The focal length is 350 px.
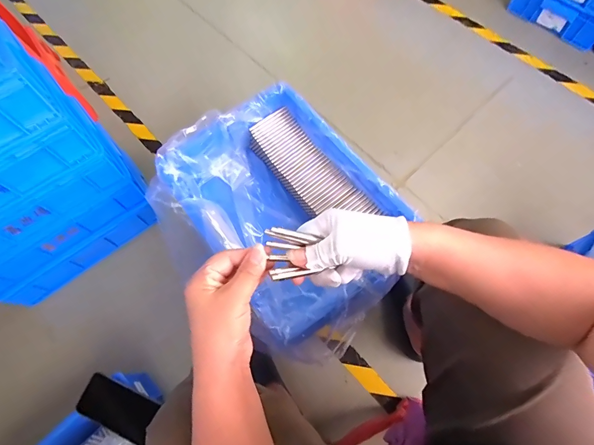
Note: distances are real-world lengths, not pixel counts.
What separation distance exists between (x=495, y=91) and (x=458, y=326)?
104.7cm

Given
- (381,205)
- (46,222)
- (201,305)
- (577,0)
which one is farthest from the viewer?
(577,0)

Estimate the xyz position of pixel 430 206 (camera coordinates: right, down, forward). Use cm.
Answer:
(35.6, -4.3, 92.5)

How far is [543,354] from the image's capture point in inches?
13.83

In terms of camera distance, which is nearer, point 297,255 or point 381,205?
point 297,255

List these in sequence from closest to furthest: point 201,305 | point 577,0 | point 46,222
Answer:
1. point 201,305
2. point 46,222
3. point 577,0

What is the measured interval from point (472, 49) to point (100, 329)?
4.544 ft

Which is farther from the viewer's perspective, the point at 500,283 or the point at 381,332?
the point at 381,332

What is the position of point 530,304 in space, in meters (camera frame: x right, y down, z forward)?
(0.221, 0.077, 0.328)

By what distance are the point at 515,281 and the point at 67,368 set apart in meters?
0.906

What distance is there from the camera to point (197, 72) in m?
1.093

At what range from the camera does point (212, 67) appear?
43.62 inches

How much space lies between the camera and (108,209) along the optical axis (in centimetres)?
78.7

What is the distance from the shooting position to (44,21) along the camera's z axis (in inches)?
47.55

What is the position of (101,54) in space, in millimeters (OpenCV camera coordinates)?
(-603, -519, 1067)

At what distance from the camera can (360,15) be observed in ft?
4.168

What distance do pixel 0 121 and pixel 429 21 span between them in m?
1.236

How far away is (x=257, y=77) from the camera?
1.153m

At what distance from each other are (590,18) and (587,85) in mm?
184

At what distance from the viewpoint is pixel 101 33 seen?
3.366 ft

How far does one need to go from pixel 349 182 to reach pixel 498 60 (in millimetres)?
821

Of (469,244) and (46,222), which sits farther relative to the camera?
(46,222)

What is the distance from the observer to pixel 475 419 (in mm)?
393
